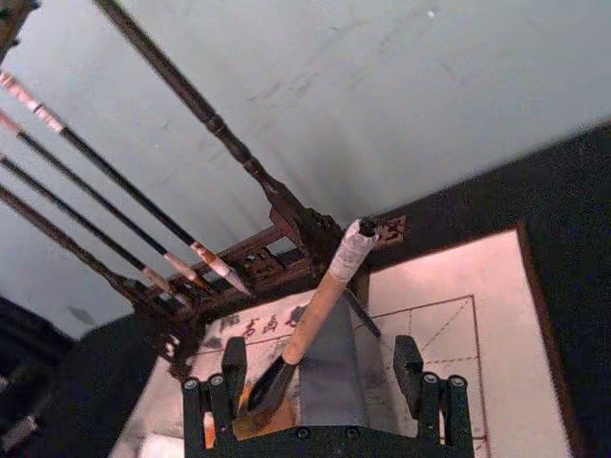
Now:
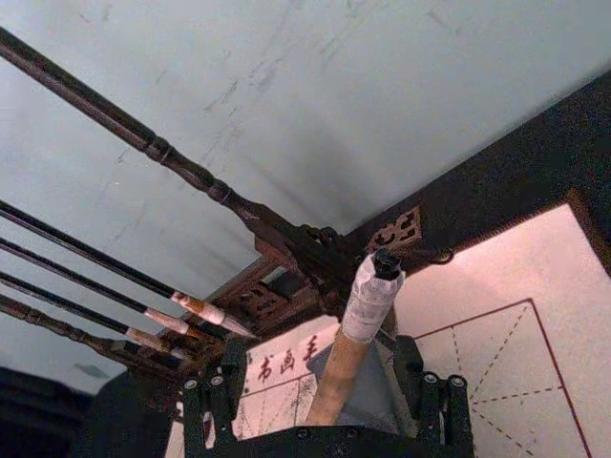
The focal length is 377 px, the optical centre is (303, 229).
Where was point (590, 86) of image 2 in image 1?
[555, 146]
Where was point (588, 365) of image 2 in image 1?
[498, 344]
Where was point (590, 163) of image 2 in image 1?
[539, 204]
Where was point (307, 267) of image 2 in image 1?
[308, 239]
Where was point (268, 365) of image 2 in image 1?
[253, 326]
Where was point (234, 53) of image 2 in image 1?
[282, 61]
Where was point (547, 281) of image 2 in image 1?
[486, 284]
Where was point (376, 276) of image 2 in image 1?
[359, 232]
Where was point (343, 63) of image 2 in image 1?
[367, 87]
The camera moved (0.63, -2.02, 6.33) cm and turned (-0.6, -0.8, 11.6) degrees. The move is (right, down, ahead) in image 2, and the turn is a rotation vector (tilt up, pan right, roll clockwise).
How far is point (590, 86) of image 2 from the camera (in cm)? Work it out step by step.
Same point in image 1: (555, 146)
Lens distortion: small
Without the rotation = (555, 146) rotated by (0.6, 0.8, -11.6) degrees = (541, 91)
Parallax in x = 541 - 590 = -49 px
Pixels from centre = 541 - 303 = 238 px
Depth = (focal length * move right - pixels from centre * move ahead) / parallax = (377 * 0.63 - 238 * 6.33) / (-49) = (237.51 - 1506.54) / (-49) = -1269.03 / (-49) = 25.9 cm
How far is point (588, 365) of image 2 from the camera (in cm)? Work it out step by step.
Same point in image 1: (498, 344)
Lens distortion: small
Without the rotation = (498, 344) rotated by (0.6, 0.8, -11.6) degrees = (523, 298)
Parallax in y = 298 - 365 = -67 px
Pixels from centre = 298 - 229 = 69 px
Depth = (focal length * move down - pixels from centre * move ahead) / parallax = (377 * (-2.02) - 69 * 6.33) / (-67) = (-761.54 - 436.77) / (-67) = -1198.31 / (-67) = 17.9 cm
